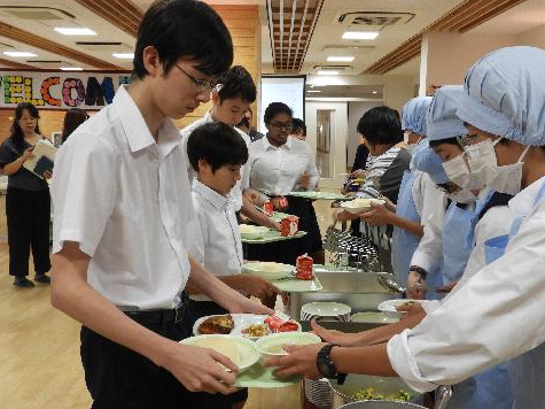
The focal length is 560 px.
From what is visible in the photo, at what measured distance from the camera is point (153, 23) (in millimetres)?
1104

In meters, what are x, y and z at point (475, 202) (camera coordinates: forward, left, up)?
(1.92, -0.70, 0.01)

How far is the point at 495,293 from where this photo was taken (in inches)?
35.7

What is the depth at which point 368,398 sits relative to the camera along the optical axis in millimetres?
1424

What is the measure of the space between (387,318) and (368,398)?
395mm

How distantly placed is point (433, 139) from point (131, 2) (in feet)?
20.0

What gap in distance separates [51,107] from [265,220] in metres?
11.0

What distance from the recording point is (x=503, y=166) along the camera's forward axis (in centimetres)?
115

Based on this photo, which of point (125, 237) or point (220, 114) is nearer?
point (125, 237)

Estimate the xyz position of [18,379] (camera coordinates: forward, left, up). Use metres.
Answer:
(3.32, 1.52, -1.05)

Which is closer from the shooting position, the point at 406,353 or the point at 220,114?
the point at 406,353

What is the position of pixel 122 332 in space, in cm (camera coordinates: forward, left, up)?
(103, 28, -24)

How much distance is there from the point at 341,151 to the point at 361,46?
539cm

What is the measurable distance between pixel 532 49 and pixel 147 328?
98 cm

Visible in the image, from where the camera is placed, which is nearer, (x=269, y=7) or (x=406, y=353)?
(x=406, y=353)

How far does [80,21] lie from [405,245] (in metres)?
6.98

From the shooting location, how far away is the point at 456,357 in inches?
37.4

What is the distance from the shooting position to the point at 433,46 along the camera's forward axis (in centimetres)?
896

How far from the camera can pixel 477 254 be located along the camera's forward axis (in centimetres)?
140

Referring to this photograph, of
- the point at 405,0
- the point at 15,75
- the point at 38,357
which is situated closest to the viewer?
the point at 38,357

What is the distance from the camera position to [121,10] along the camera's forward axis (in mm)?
7544

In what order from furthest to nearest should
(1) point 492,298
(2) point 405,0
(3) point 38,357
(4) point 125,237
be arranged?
(2) point 405,0, (3) point 38,357, (4) point 125,237, (1) point 492,298

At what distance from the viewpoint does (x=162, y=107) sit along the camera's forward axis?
1174 millimetres
